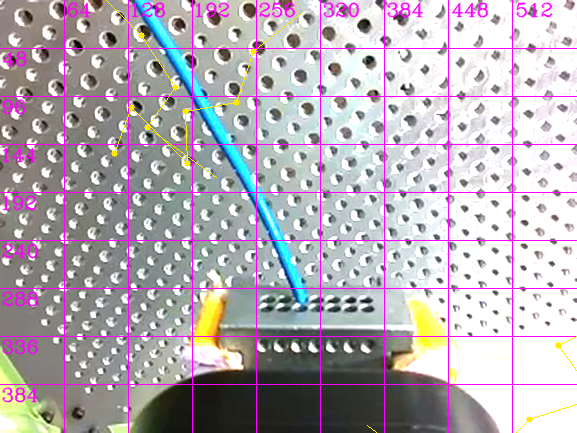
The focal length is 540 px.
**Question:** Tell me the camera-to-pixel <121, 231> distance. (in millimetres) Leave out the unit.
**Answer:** 380

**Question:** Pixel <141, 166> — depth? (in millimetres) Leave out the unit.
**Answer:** 351

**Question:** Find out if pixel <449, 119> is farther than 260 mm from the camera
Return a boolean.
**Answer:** true

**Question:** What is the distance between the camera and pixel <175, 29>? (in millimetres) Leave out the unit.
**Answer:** 306

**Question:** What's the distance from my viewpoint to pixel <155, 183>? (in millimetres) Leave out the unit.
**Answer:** 357

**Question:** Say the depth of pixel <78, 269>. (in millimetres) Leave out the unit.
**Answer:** 397

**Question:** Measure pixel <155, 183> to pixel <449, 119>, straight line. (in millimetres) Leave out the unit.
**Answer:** 190

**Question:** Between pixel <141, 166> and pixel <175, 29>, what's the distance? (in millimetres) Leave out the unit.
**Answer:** 90

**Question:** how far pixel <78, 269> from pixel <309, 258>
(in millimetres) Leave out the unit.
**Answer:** 166

